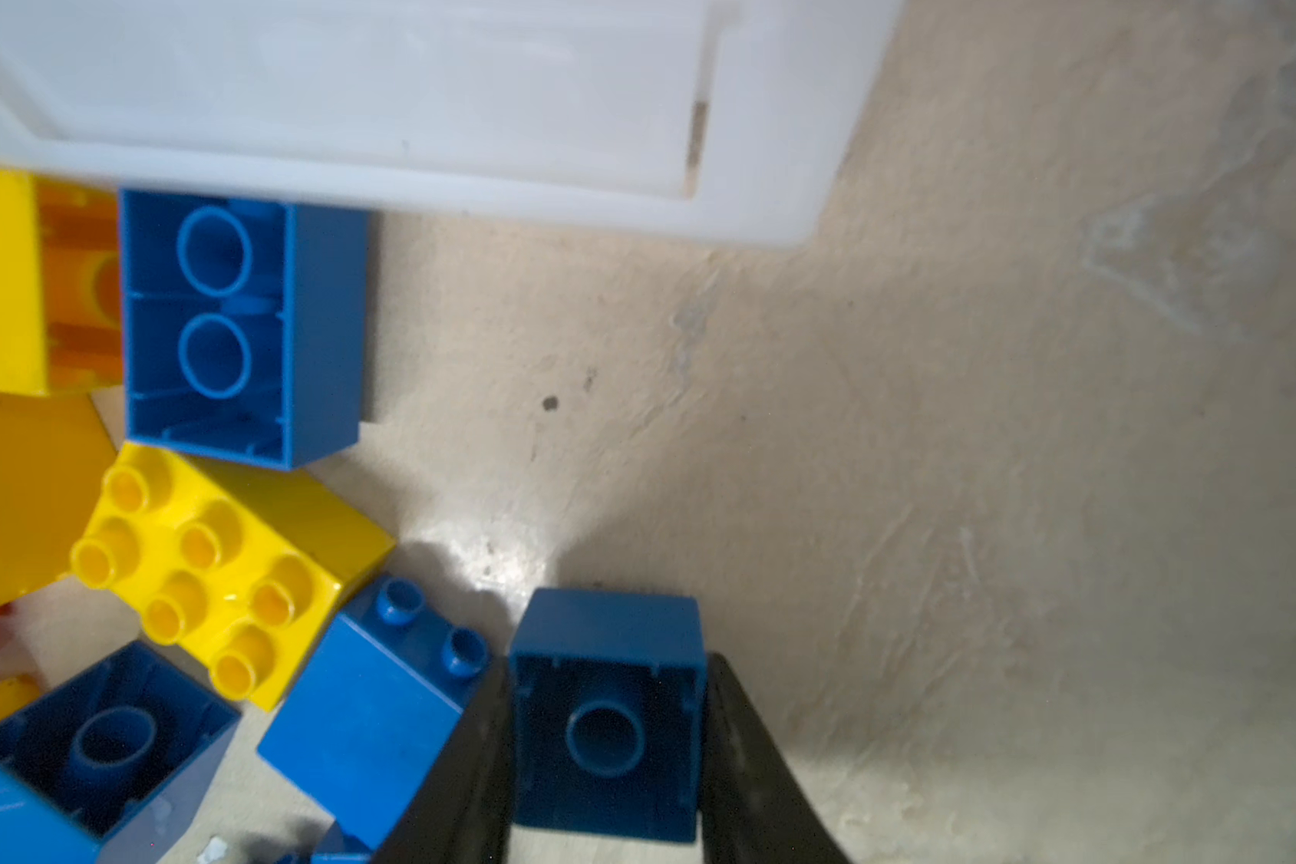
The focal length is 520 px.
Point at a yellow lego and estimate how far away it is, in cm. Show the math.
Position in the image: (235, 552)
Edge pixels: (109, 469), (322, 627)
Apparent size = √((322 − 109)² + (627 − 469)²) = 265 px
Real size ≈ 4.7 cm
Distance = focal length × real size / apparent size = 520 × 4.7 / 265 = 9.2 cm
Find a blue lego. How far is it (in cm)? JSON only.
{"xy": [245, 277], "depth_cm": 8.6}
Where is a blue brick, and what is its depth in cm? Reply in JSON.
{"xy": [357, 734], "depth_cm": 10.1}
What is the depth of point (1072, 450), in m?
0.09
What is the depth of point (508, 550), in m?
0.11
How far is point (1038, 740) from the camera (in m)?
0.10
